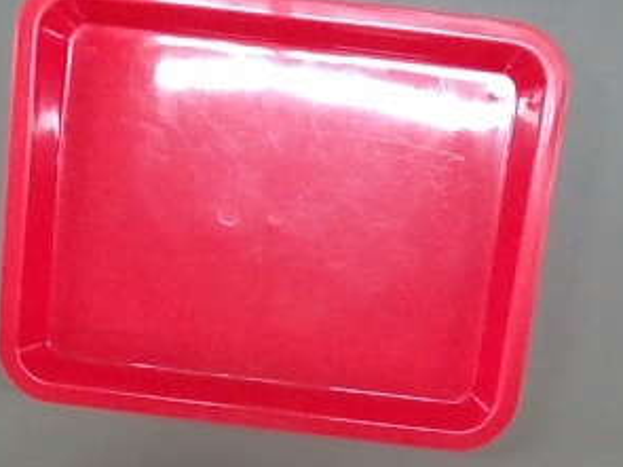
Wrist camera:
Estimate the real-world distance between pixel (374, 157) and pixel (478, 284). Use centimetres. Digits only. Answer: 10.6
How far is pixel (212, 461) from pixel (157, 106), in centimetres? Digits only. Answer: 23.7
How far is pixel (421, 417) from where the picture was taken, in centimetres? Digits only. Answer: 52.5
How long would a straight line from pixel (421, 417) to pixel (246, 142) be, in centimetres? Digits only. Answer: 21.0
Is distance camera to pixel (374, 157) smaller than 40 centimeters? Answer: No.
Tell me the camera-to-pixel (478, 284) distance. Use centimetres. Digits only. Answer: 53.6
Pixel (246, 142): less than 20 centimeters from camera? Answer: No.
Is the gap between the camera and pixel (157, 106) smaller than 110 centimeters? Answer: Yes.
